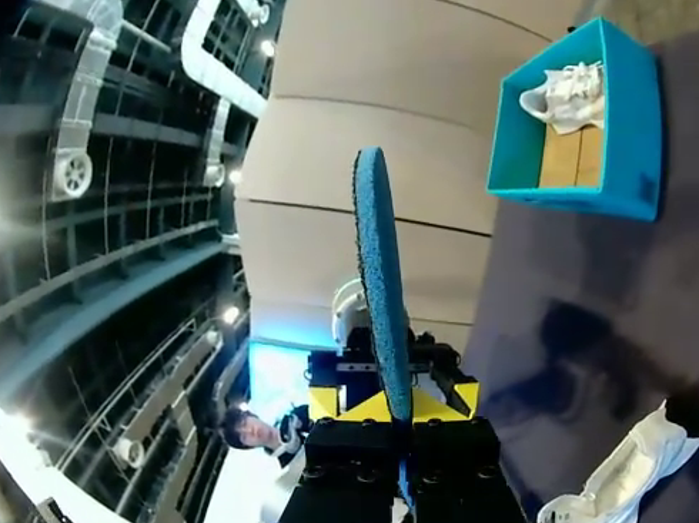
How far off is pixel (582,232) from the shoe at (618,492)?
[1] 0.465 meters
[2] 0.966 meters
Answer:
[1]
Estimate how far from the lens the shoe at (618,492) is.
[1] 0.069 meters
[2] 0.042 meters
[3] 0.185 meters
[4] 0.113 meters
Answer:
[3]
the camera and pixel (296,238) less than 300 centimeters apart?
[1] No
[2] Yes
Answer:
[2]
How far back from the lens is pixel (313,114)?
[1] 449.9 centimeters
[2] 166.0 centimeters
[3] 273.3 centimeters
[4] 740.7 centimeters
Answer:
[2]
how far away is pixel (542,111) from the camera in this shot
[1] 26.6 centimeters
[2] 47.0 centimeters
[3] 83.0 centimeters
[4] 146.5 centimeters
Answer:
[2]
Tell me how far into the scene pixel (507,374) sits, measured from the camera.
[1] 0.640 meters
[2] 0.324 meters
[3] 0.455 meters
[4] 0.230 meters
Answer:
[1]
